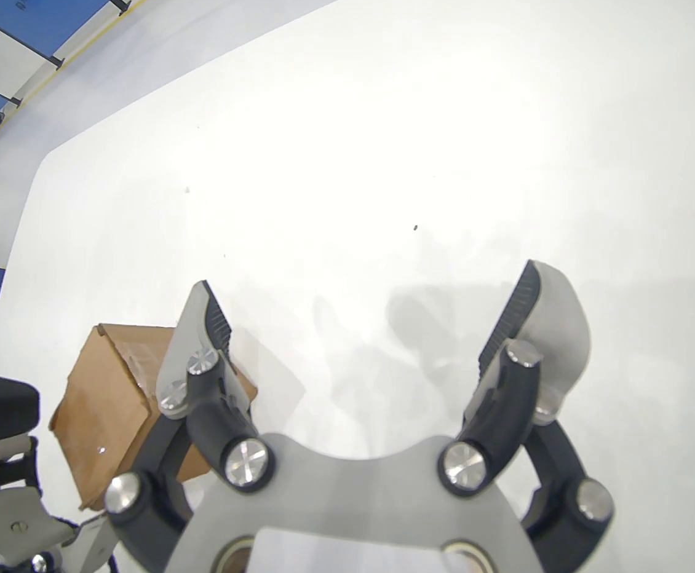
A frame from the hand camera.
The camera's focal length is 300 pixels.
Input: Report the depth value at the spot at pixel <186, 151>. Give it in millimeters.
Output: Its depth is about 323 millimeters.
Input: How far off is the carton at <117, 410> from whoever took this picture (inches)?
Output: Roughly 6.3 inches.
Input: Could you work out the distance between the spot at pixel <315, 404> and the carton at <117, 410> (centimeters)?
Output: I'd say 11.3 centimeters.
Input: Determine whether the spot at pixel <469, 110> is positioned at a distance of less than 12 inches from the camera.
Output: yes
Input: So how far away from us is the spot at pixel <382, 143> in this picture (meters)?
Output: About 0.213 meters.
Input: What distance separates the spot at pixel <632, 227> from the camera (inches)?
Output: It's roughly 5.6 inches from the lens.
